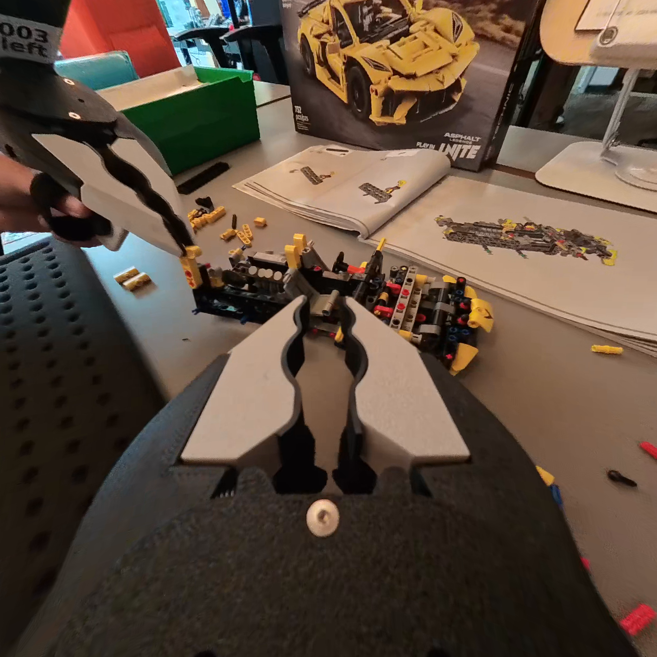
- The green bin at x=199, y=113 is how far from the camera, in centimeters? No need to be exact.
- 46cm
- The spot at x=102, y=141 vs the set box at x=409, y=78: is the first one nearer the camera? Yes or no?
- yes
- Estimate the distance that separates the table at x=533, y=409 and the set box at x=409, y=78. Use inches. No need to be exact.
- 17in
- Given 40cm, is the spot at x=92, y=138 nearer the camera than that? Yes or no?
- yes
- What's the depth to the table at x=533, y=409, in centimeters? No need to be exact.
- 18cm
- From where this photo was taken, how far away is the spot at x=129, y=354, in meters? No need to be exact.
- 0.23m
